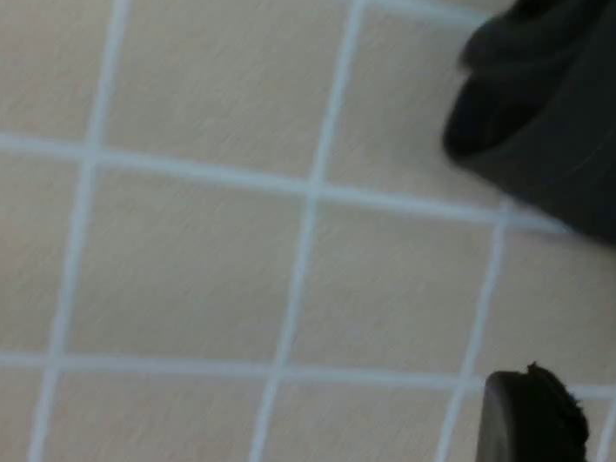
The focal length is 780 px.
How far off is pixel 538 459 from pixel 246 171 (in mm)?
91

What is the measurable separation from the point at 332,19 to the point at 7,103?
6.7cm

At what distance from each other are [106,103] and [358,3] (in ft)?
0.184

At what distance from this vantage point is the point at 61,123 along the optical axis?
15.1 centimetres

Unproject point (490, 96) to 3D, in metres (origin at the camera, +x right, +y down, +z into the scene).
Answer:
(0.040, -0.030, 0.176)

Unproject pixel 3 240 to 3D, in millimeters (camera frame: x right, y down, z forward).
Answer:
(-59, 2, 151)

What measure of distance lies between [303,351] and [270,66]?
0.063 meters

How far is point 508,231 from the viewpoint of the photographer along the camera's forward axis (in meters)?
0.187

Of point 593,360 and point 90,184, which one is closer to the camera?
point 90,184

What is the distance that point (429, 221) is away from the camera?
18.0 centimetres

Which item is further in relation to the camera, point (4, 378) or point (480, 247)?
point (480, 247)

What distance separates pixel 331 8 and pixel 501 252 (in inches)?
2.76

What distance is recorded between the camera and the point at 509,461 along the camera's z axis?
96 millimetres

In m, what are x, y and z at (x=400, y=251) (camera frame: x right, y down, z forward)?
(0.021, 0.005, 0.179)

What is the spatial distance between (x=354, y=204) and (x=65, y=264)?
0.062m

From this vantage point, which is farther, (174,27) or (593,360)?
(593,360)

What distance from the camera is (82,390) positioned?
16.2cm

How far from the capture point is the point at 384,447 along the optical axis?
18.8 cm

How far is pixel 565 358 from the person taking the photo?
199mm

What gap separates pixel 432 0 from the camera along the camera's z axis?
17.0 centimetres

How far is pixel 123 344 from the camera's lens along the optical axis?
0.163 metres
